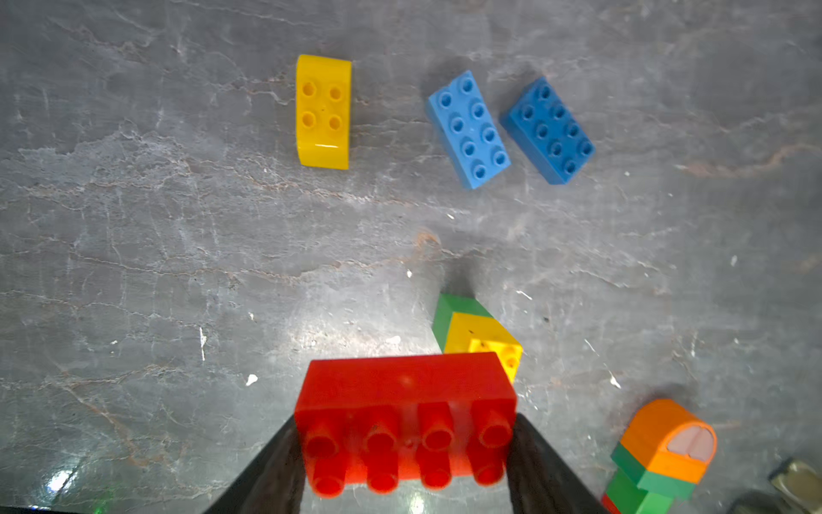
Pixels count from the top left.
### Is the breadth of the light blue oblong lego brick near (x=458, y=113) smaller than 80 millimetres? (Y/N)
Y.

